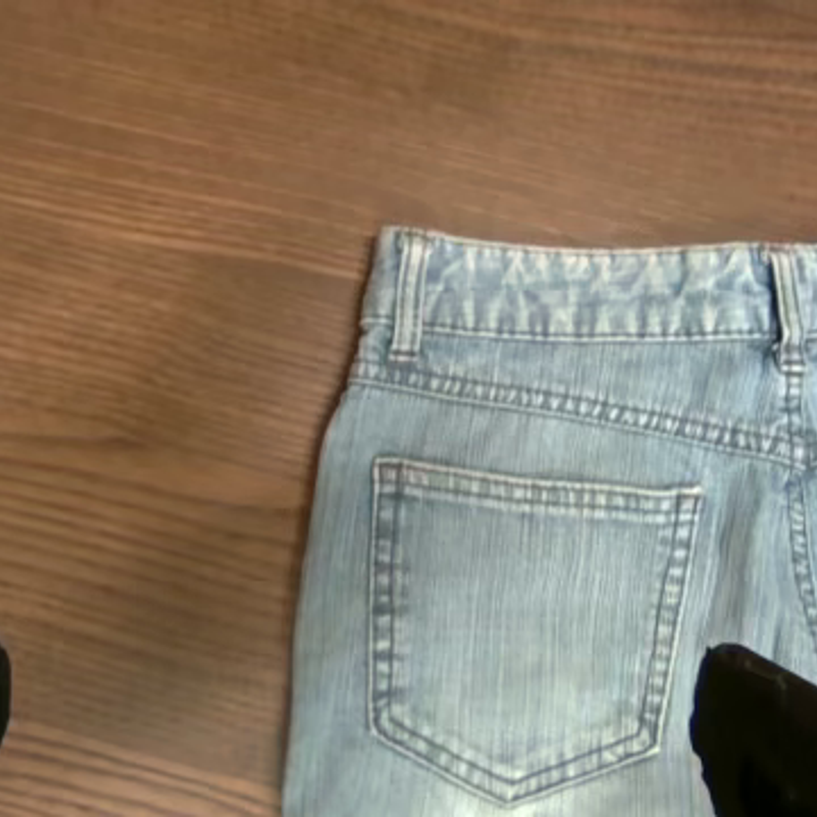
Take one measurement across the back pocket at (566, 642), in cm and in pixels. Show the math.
Real size ≈ 12.7 cm
Endpoints: (370, 622), (673, 653)
Apparent size = √((673 − 370)² + (653 − 622)²) = 305 px
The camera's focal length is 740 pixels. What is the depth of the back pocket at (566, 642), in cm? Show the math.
Distance = focal length × real size / apparent size = 740 × 12.7 / 305 = 30.8 cm
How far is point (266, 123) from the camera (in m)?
0.314
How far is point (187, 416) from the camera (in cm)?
30.6
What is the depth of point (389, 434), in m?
0.307
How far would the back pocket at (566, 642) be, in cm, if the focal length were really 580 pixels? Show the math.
Distance = focal length × real size / apparent size = 580 × 12.7 / 305 = 24.2 cm
